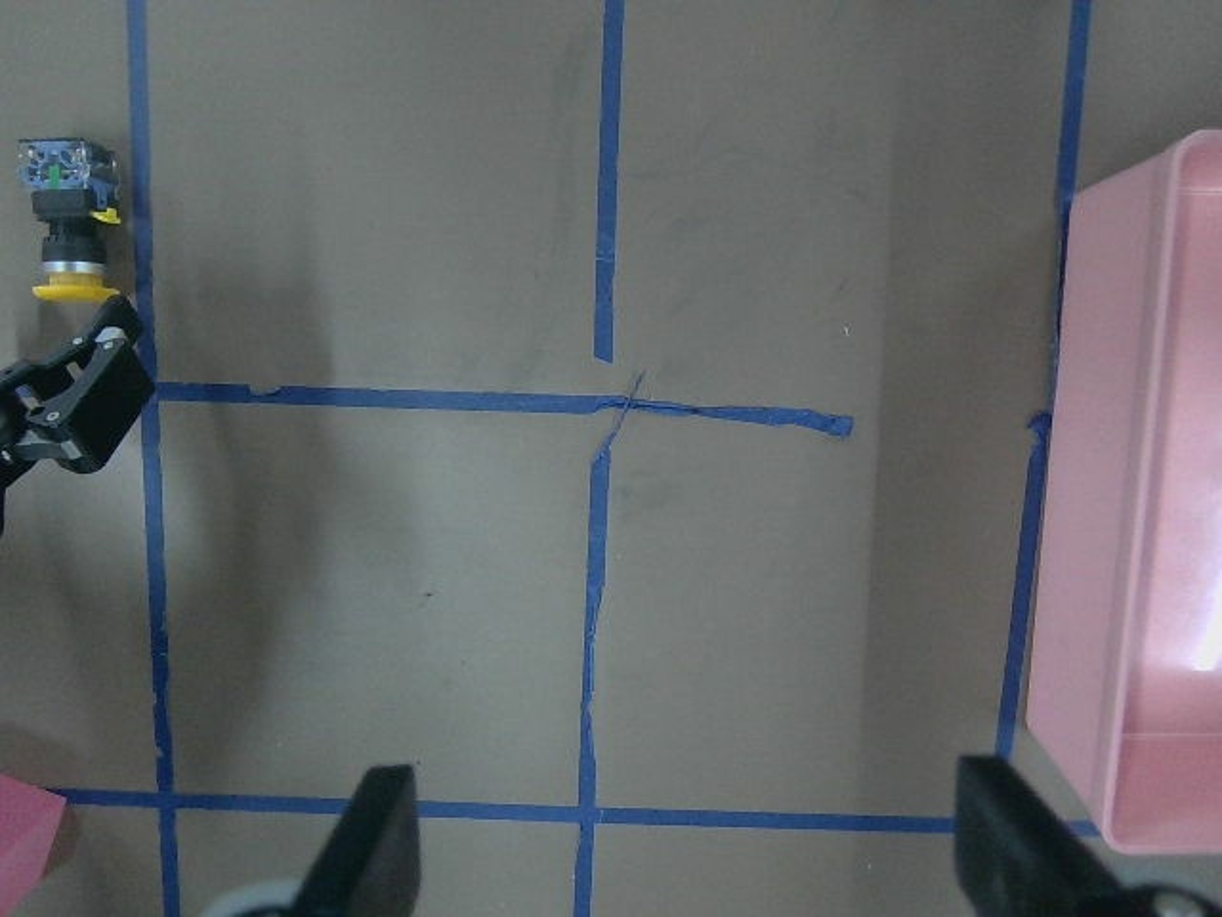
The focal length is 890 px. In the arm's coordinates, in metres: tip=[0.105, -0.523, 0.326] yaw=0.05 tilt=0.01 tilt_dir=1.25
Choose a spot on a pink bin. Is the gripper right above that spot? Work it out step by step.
Pink bin: pixel (1117, 581)
Spot straight below the gripper: (639, 514)
Gap right in the picture ≈ 0.211 m
Gap up in the picture ≈ -0.023 m
Picture right, in the arm's axes = (cos(yaw), sin(yaw)) = (cos(0.05), sin(0.05)) = (0.999, 0.050)
Picture up, in the arm's axes = (-sin(yaw), cos(yaw)) = (-0.050, 0.999)
Move = gap right × picture right + gap up × picture up = 0.211 × (0.999, 0.050) + (-0.023) × (-0.050, 0.999) = (0.212, -0.012) m
Goal = tip + move = (0.105, -0.523) + (0.212, -0.012) = (0.317, -0.535) m
Length of the move = √(0.212² + (-0.012)²) = 0.212 m
Lined up (within 0.02 m)? 0.212 ≥ 0.02, so no
